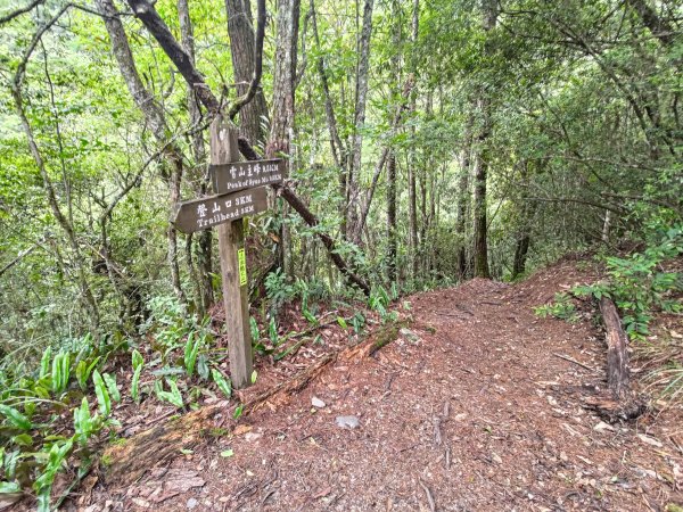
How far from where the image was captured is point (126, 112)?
456 centimetres

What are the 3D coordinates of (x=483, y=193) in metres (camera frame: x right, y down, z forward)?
(3.00, -1.31, 7.01)

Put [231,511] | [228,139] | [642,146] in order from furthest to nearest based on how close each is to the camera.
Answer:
[642,146], [228,139], [231,511]

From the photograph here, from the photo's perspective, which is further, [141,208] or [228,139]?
[141,208]

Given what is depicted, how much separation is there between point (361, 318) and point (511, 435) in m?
1.90

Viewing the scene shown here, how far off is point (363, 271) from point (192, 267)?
238cm

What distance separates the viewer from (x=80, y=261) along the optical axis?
350cm

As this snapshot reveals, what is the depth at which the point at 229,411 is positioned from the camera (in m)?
2.55

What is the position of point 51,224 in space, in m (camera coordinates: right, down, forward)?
(-4.09, -0.44, 4.68)

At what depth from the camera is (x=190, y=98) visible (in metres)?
3.90

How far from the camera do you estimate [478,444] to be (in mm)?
2320

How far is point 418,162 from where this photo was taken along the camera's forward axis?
527 centimetres

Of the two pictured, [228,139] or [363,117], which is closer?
[228,139]

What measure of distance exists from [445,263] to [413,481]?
29.6 ft

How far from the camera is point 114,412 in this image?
8.47 feet

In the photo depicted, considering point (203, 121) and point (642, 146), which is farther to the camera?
point (642, 146)

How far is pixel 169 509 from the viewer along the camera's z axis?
1.89 meters

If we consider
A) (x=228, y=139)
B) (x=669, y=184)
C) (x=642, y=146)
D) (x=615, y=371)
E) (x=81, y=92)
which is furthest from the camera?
(x=81, y=92)

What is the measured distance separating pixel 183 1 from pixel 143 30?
8.80 ft

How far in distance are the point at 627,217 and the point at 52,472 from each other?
5952 millimetres

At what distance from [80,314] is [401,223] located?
886 centimetres

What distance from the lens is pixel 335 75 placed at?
18.5 ft

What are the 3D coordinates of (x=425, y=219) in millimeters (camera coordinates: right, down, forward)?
(2594, -1147, 10266)
